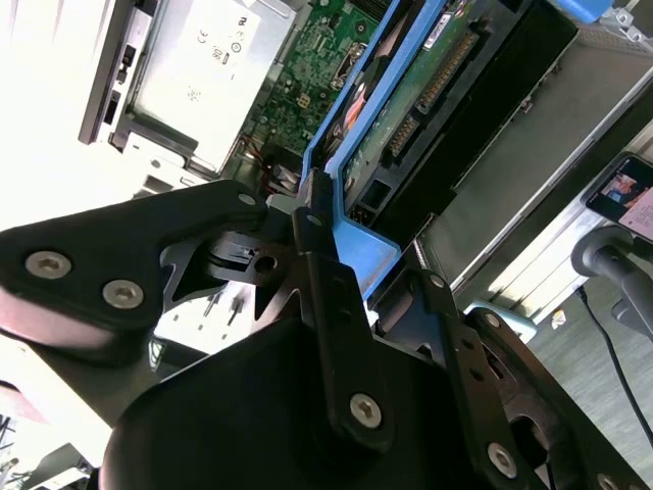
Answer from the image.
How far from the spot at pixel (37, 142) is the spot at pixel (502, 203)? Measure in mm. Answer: around 518 mm
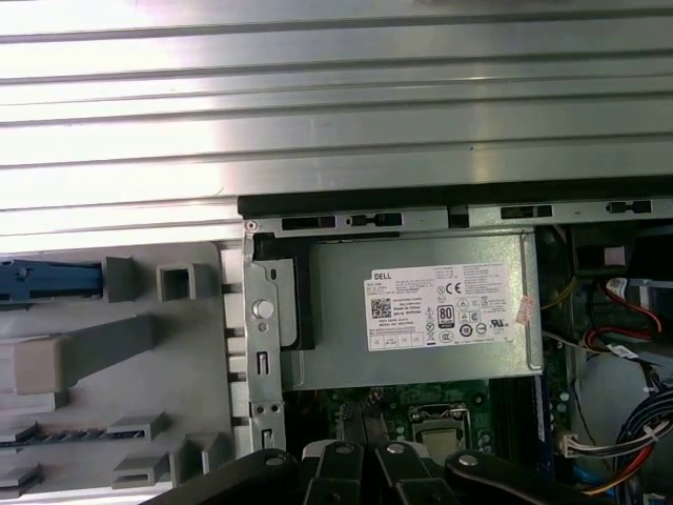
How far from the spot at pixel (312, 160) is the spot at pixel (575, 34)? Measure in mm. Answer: around 276 mm
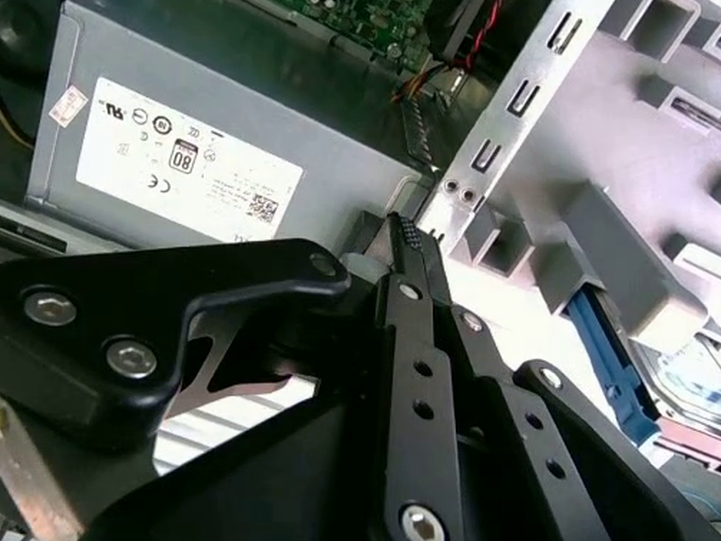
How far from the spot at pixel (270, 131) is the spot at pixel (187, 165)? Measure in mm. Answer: around 35 mm
